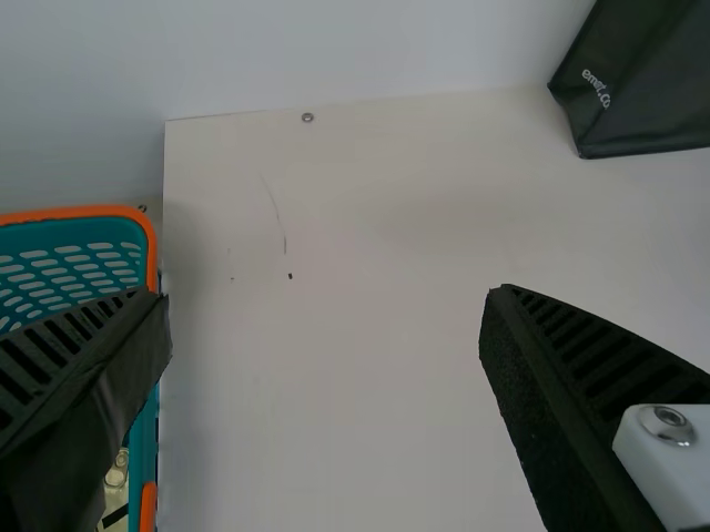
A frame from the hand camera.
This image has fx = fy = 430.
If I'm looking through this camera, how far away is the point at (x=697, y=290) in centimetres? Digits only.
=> 44.7
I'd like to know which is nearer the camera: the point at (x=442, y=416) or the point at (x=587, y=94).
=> point at (x=442, y=416)
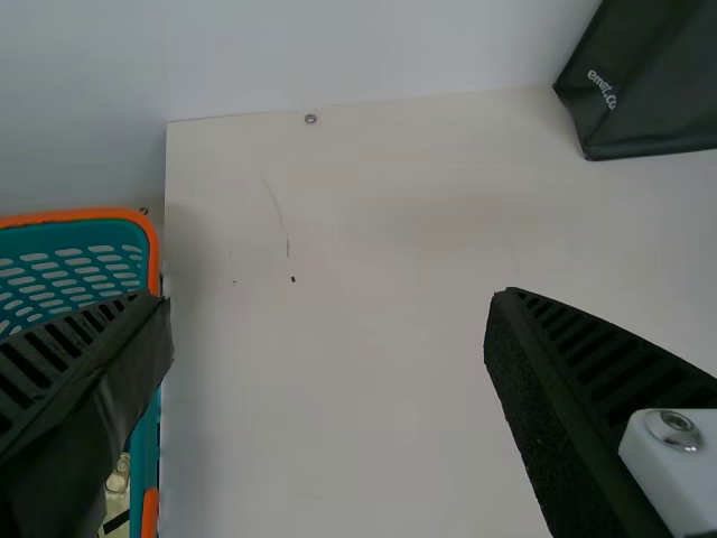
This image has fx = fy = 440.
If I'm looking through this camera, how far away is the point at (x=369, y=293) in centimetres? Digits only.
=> 43.5
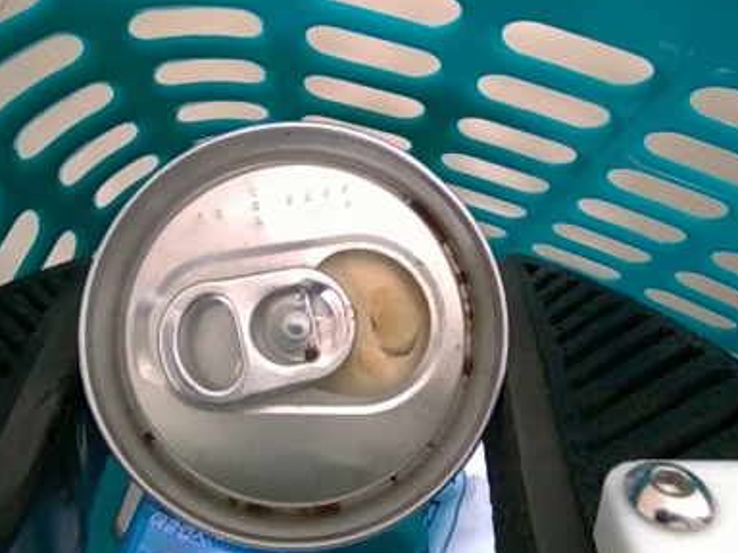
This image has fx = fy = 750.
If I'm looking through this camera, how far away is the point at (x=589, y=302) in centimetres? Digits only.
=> 10.9
